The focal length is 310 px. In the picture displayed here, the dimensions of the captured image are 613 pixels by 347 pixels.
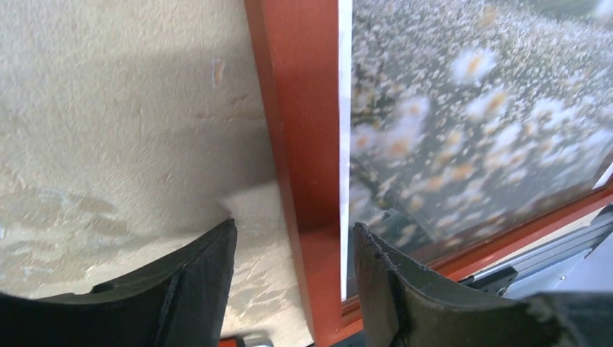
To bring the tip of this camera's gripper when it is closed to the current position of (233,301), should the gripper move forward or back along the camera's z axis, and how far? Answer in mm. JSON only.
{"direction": "forward", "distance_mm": 39}

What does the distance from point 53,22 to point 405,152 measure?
142mm

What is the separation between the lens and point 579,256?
18.46 inches

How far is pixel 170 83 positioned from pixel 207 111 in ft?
0.050

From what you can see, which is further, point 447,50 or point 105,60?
point 447,50

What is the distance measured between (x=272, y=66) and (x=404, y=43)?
0.190 feet

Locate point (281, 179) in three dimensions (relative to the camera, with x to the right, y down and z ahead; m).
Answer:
(-0.013, 0.001, 0.132)

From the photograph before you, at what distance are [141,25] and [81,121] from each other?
0.036 m

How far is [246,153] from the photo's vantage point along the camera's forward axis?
0.126 m

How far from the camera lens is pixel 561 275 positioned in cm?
50.1

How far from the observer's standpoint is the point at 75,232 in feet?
0.390

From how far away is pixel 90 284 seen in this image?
137 millimetres

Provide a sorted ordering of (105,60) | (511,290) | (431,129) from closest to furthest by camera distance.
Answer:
(105,60)
(431,129)
(511,290)

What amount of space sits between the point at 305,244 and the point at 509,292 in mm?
425

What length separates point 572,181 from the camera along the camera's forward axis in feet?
0.886

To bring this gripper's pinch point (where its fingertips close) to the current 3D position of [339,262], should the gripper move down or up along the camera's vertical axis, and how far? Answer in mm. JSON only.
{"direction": "down", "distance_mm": 23}

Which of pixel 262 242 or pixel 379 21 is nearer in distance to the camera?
pixel 379 21

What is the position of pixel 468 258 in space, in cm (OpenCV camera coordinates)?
(13.3, 7.0, 26.2)

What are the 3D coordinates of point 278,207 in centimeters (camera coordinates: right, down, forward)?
(-1.6, 1.5, 15.3)

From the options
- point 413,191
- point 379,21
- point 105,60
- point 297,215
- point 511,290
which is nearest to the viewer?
point 105,60

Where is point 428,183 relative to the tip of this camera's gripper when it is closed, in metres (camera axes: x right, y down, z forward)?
(0.077, -0.020, 0.035)

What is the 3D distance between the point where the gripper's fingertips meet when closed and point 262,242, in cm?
2.6

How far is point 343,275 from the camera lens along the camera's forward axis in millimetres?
207

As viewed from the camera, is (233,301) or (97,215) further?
(233,301)

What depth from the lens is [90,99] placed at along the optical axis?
0.093 m

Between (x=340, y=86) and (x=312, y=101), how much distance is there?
0.022m

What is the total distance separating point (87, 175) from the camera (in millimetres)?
107
